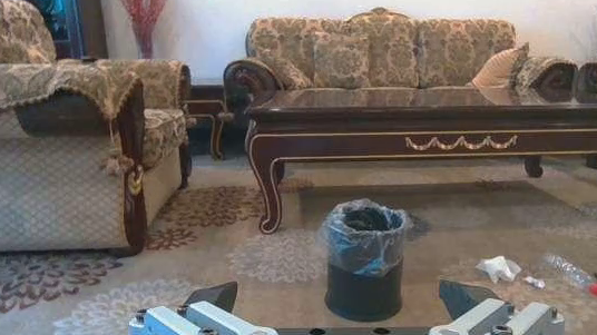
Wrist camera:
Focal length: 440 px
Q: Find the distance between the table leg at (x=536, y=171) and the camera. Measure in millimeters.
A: About 2571 mm from the camera.
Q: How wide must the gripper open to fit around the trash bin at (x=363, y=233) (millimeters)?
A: I'd estimate 203 mm.
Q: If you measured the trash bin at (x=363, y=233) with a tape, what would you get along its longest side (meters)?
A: About 0.349 m, I think.
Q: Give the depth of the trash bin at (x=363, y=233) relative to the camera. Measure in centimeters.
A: Close to 113.0 cm.
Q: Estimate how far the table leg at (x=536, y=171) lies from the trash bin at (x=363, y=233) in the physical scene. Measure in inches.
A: Looks like 73.5 in.
